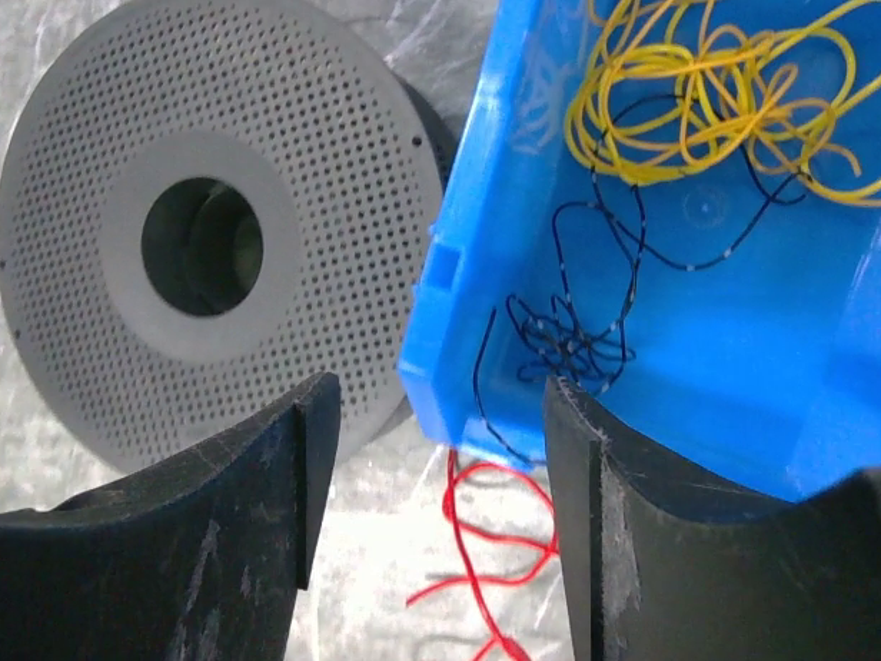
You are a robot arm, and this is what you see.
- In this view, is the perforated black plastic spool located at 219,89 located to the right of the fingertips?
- no
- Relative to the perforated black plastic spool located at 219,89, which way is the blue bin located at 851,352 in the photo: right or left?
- right
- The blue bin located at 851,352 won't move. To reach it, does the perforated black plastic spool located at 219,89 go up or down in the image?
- down
